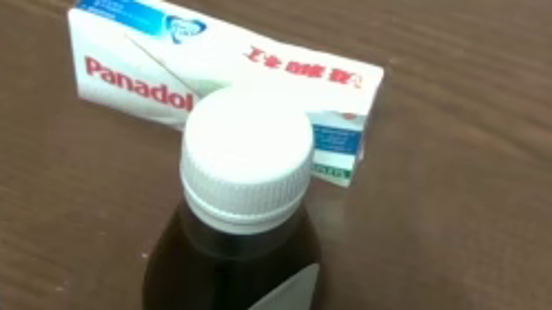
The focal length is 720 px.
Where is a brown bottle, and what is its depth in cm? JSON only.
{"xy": [236, 262], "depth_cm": 17.1}
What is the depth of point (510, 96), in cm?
35.3
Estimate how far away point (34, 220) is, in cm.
26.7
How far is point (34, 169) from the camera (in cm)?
28.4
